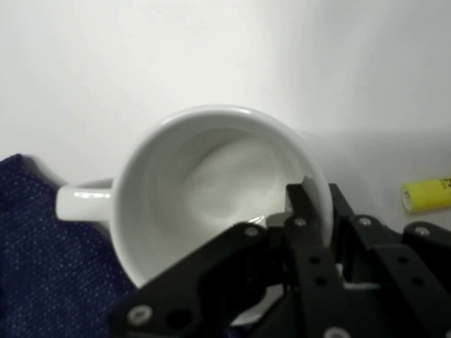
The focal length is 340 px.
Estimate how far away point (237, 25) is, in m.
0.22
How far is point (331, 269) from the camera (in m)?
0.09
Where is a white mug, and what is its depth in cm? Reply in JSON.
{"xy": [213, 163], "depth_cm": 21.5}
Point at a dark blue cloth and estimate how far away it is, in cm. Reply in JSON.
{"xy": [37, 282], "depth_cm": 21.1}
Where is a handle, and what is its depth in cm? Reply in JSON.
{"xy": [81, 202], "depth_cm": 15.5}
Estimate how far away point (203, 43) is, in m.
0.22
